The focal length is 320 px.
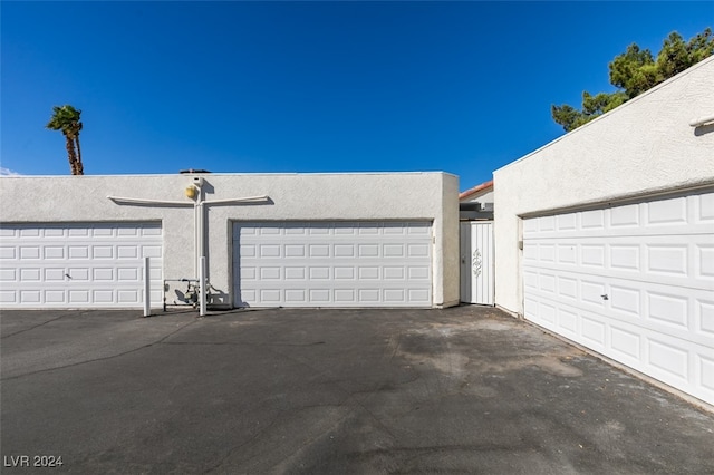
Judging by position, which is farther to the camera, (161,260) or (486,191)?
(486,191)

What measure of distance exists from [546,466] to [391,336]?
150 inches

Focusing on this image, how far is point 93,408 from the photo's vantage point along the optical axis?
3623 millimetres

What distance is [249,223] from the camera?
9180 millimetres

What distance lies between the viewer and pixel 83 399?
3.84 m

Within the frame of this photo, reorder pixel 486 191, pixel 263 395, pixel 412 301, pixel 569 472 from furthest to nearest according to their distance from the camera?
pixel 486 191 > pixel 412 301 > pixel 263 395 > pixel 569 472

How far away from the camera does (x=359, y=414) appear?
3436mm

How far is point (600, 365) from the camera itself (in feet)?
15.7

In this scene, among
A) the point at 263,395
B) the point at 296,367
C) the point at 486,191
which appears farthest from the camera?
the point at 486,191

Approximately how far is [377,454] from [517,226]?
635 centimetres

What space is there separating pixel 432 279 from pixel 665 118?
5.90 metres

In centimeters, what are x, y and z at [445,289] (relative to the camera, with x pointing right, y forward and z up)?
(248, 891, -145)

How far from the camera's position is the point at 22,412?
3.58m

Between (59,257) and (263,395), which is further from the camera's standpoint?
(59,257)

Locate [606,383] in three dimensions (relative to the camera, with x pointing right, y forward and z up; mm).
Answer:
(3270, 4188, -1909)

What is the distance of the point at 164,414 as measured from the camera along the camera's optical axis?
11.4ft

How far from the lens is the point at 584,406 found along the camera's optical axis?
358cm

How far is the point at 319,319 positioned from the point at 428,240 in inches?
146

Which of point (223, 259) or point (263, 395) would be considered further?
point (223, 259)

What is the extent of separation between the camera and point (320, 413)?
11.4 feet

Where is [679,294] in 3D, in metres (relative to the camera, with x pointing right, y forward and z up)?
(3.90, 3.86, -0.69)

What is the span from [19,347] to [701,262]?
1046cm

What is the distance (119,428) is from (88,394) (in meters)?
1.23
